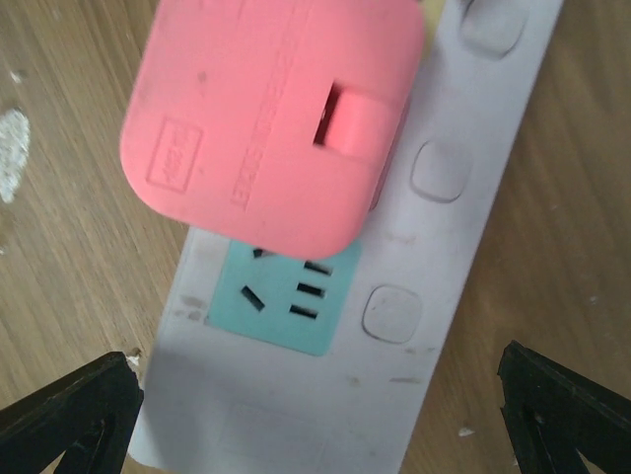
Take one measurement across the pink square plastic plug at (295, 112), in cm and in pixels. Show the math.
Real size ≈ 5.6 cm
Edges: (140, 67), (392, 140)
Size in the image = √((392 - 140)² + (140 - 67)²) = 262 px
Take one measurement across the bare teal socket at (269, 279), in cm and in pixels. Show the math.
Real size ≈ 3.3 cm
Edges: (223, 266), (343, 300)
Size in the image = √((343 - 223)² + (300 - 266)²) = 125 px
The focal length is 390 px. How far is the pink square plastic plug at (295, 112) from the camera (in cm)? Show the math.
Distance from the camera = focal length × real size / size in the image = 390 × 5.6 / 262 = 8.3 cm
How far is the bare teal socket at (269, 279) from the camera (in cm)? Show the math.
Distance from the camera = focal length × real size / size in the image = 390 × 3.3 / 125 = 10.3 cm
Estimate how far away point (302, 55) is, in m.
0.08
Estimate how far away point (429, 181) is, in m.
0.10
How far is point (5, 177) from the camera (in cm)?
12.3
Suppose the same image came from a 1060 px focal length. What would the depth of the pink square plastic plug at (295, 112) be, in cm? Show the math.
Distance from the camera = focal length × real size / size in the image = 1060 × 5.6 / 262 = 22.7 cm
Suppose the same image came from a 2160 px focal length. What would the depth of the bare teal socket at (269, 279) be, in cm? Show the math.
Distance from the camera = focal length × real size / size in the image = 2160 × 3.3 / 125 = 57.0 cm
